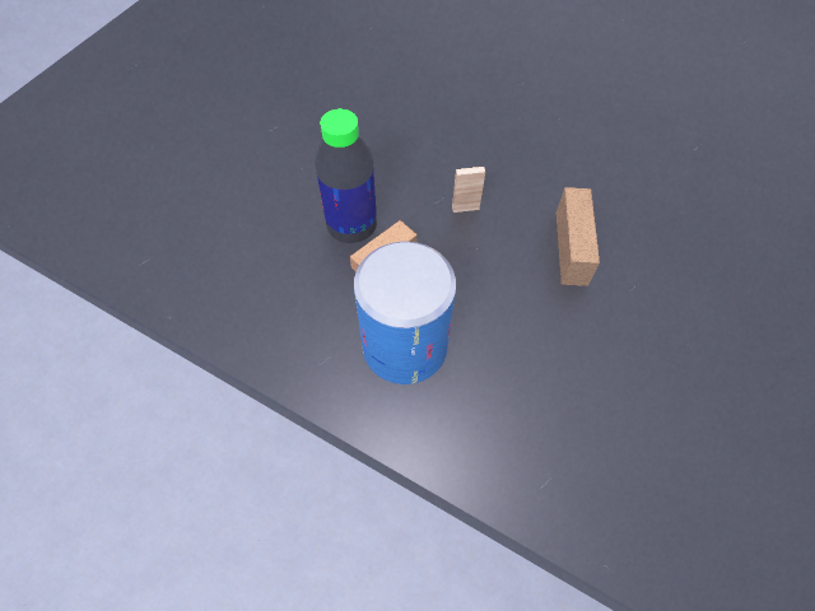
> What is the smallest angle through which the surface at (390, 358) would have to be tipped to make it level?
90 deg
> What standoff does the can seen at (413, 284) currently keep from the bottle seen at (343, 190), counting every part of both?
86 mm
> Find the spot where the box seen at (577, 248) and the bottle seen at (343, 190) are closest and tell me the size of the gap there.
179 mm
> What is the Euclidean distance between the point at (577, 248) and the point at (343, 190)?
213 mm
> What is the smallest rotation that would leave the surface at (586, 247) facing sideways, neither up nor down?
90 deg
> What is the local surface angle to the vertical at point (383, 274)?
90 deg
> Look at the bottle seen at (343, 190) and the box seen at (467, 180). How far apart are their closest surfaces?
77 mm
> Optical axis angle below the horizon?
60 deg
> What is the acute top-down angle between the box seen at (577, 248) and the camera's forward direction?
4 deg
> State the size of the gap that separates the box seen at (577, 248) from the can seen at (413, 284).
123 mm
